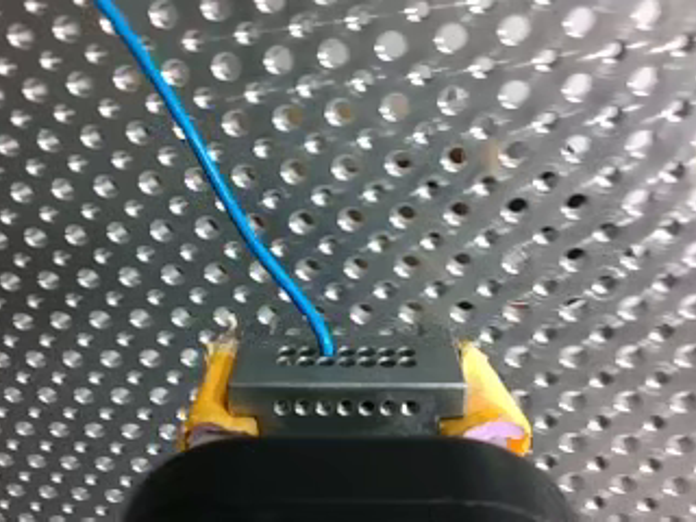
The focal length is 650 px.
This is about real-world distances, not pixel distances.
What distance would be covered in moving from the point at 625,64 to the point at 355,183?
0.10 metres

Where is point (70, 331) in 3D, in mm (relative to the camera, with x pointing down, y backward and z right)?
(32, -297, -127)

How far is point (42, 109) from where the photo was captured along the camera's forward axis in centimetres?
25.9

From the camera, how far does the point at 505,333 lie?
255 millimetres

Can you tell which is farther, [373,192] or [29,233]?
[29,233]

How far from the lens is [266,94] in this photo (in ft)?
0.79

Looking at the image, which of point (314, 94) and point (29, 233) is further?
point (29, 233)

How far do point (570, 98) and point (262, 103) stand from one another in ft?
0.35

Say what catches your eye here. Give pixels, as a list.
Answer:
- thin blue cable (222, 190)

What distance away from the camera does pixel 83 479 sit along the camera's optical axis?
1.085ft

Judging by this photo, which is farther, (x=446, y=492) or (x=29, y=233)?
(x=29, y=233)

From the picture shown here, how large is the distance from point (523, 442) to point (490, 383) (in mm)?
12

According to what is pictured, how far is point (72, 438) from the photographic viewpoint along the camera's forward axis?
321 millimetres

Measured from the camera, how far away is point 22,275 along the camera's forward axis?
290mm

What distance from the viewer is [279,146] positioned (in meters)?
0.24

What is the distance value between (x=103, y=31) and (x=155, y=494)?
20.9cm

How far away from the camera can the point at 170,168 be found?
257 mm

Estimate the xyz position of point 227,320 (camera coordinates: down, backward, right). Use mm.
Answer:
(26, -280, -52)
